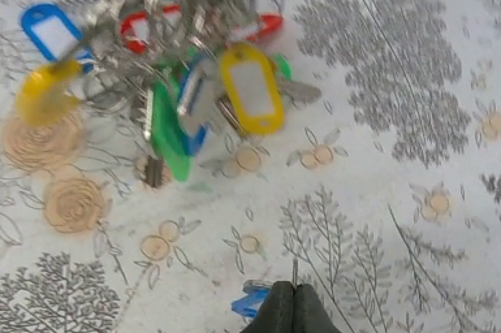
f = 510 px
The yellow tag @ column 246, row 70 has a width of 1 inch.
